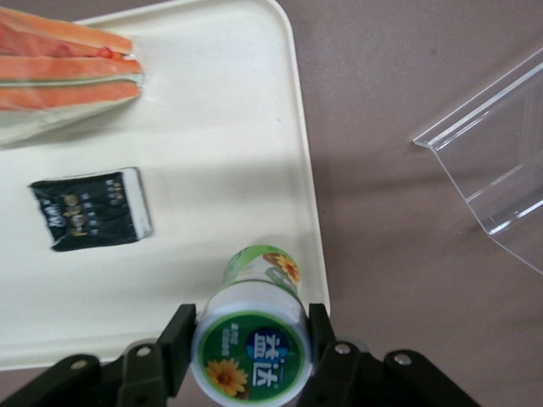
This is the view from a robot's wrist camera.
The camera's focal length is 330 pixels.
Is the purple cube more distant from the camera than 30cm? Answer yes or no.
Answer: purple cube not visible
Estimate how far from the lens the small black packet is.
Answer: 23.3cm
Where in the image can you see any tray?
Answer: (x=212, y=170)
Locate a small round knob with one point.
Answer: no small round knob in this image
